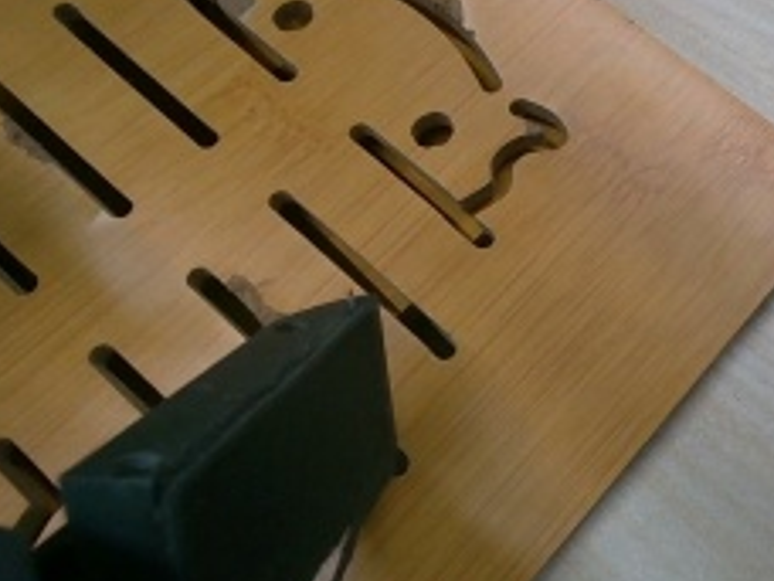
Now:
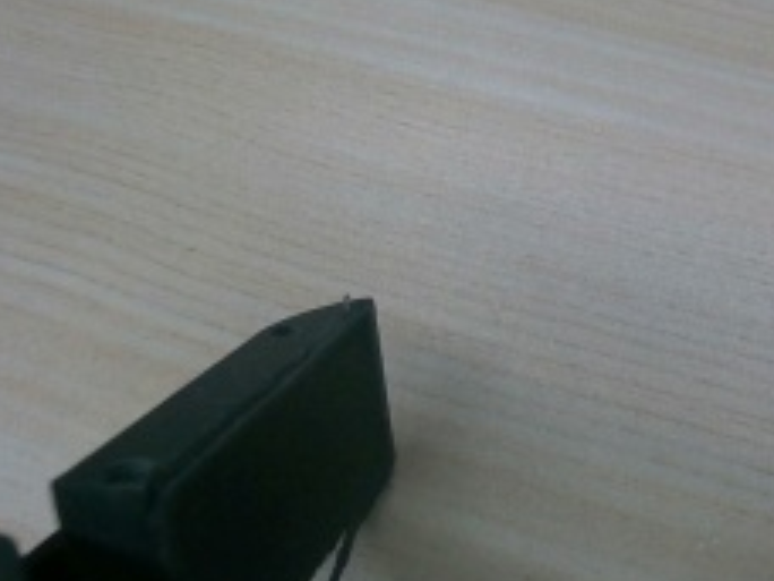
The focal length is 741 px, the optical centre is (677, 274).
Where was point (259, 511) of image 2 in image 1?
on the gripper
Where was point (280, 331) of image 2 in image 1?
on the gripper
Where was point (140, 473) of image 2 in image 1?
on the gripper
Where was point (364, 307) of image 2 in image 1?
on the gripper
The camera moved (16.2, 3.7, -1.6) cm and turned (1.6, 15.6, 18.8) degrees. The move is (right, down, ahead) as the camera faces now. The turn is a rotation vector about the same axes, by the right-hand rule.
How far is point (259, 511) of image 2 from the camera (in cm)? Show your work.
In image 1: it moves with the camera, so can't triangulate
Depth by eye ≈ 6.2 cm
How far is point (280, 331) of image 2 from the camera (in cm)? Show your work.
In image 1: it moves with the camera, so can't triangulate
Depth by eye ≈ 7.1 cm
